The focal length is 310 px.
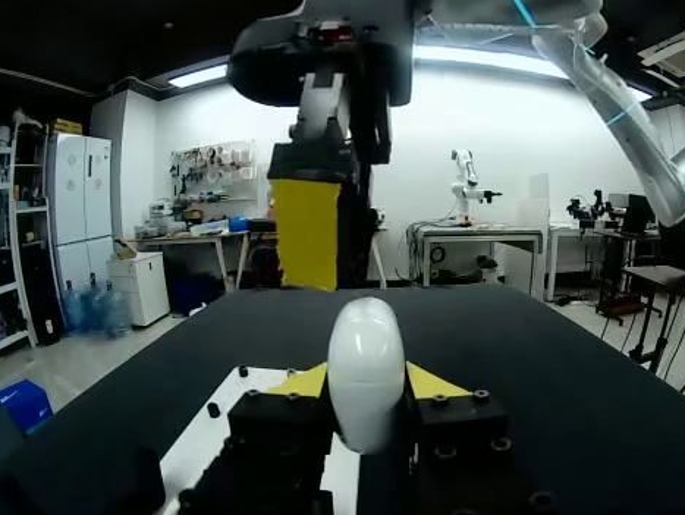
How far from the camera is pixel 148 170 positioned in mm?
3220

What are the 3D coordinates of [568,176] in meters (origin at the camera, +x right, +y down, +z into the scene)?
(2.521, -0.906, 2.722)

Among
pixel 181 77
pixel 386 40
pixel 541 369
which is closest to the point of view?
pixel 386 40

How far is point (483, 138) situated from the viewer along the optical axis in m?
2.837

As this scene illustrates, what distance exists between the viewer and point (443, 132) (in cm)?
289.5

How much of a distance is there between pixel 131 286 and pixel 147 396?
2513 mm

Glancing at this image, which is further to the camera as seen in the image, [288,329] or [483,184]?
[483,184]

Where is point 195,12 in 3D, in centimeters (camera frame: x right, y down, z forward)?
(-168.4, -261.0, 228.7)

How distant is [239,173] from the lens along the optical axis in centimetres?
317.0

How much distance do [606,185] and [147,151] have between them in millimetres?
5666

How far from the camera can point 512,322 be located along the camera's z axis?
0.457m

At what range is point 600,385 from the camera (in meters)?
0.235

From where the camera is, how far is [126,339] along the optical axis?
2037 mm

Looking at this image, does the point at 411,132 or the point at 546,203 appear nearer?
the point at 546,203

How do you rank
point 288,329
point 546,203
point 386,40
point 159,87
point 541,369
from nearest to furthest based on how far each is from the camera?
point 386,40 → point 541,369 → point 288,329 → point 546,203 → point 159,87

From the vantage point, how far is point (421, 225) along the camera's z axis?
8.499ft

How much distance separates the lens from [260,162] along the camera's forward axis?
10.311 ft

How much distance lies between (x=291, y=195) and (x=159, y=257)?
9.878ft

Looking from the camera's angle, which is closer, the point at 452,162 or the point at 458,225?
the point at 458,225

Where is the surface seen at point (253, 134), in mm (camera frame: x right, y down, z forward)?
(-1007, -1339, 3124)

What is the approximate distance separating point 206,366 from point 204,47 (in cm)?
350.9

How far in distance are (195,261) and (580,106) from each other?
4868 millimetres

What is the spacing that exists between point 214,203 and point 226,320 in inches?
120.24
